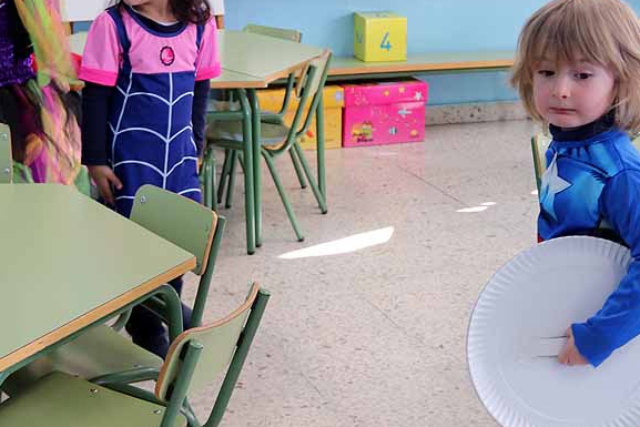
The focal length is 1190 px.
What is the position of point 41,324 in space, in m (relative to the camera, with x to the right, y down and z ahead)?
(-0.49, 0.19, 2.08)

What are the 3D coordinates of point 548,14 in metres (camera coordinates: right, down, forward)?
(0.39, -0.34, 2.04)

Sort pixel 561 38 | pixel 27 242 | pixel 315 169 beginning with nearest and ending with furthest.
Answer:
pixel 561 38 < pixel 27 242 < pixel 315 169

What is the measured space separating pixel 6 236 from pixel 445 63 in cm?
408

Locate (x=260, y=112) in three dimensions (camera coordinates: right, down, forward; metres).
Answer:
(-0.24, -0.40, 4.73)

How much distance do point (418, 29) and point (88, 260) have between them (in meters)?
4.50

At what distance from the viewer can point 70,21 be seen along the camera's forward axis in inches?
223

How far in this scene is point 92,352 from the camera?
2703 millimetres

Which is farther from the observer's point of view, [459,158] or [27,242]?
[459,158]

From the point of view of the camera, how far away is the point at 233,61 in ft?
15.3

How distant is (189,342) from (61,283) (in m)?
0.39

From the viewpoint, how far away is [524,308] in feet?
6.86

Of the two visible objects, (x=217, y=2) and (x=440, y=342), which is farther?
(x=217, y=2)

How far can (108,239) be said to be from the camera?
254 centimetres

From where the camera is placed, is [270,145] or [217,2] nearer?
[270,145]

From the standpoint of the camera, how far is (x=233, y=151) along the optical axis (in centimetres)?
477

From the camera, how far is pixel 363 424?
318cm

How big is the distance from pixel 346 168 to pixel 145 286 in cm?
352

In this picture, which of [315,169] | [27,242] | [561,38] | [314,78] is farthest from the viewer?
[315,169]

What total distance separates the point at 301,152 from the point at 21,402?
291 centimetres

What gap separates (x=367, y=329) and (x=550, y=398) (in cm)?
176

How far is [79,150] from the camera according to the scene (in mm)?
3739

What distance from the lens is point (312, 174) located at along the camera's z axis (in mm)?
5539
